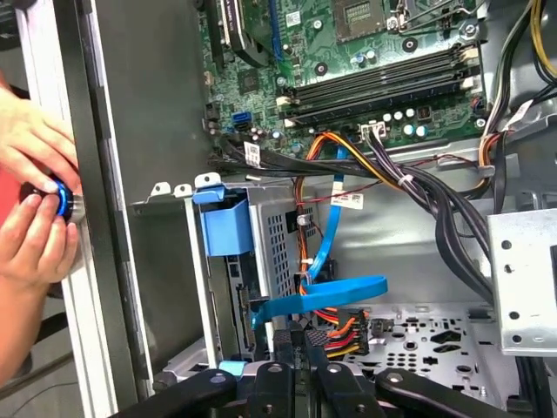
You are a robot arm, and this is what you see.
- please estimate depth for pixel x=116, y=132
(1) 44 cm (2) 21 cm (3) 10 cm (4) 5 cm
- 2
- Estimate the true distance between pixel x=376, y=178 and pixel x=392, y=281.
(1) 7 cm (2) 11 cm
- 2
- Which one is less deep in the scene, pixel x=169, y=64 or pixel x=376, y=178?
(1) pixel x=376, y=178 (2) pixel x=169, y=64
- 1
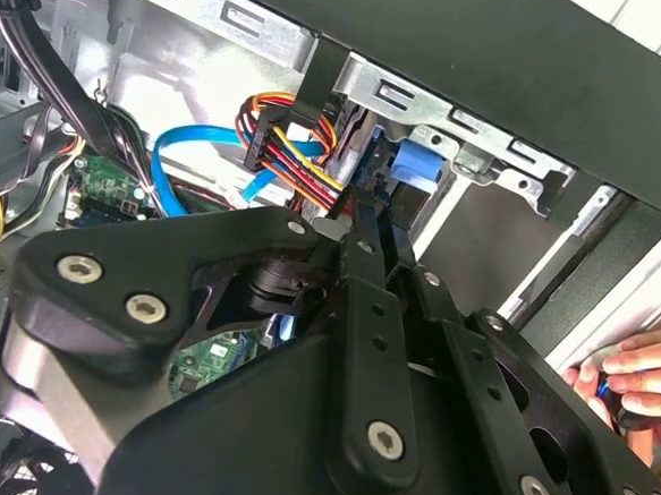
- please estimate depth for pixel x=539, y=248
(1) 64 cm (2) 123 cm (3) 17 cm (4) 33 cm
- 3
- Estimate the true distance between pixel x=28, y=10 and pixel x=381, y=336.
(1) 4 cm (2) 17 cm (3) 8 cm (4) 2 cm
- 2
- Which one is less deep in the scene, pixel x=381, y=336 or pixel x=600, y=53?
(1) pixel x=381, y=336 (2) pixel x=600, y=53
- 1
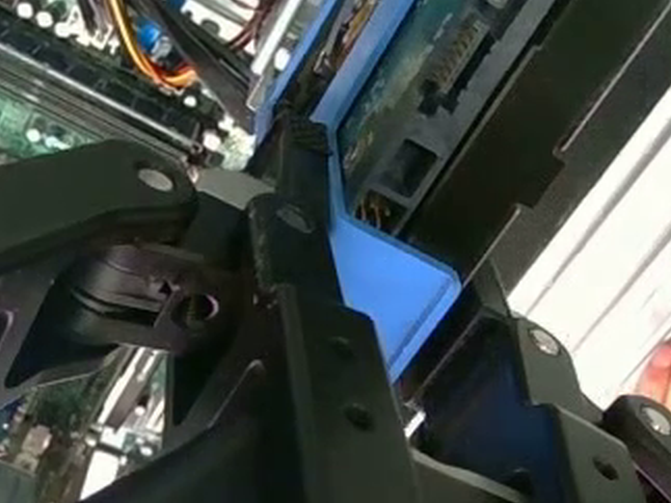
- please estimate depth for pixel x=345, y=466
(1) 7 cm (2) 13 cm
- 1
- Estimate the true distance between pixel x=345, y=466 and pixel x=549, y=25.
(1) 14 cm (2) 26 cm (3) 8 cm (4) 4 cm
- 3
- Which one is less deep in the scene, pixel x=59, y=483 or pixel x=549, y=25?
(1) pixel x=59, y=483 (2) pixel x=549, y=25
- 2
